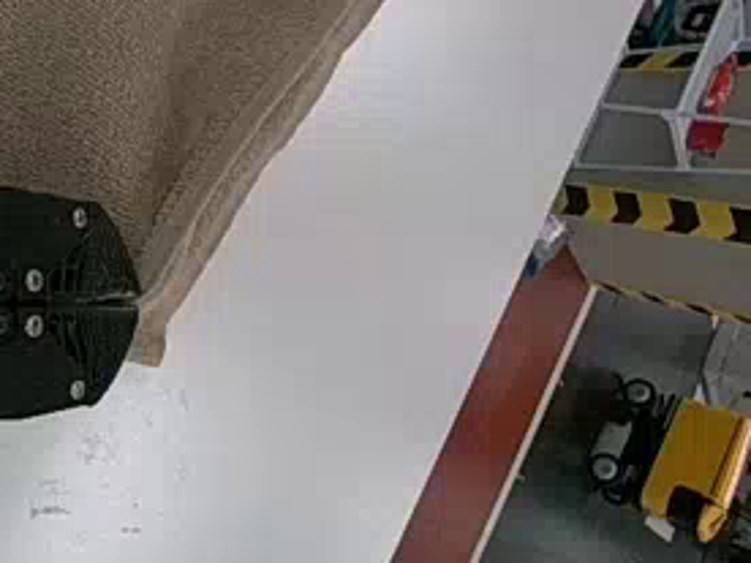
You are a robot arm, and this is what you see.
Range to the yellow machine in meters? 3.38
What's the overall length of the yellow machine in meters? 0.69
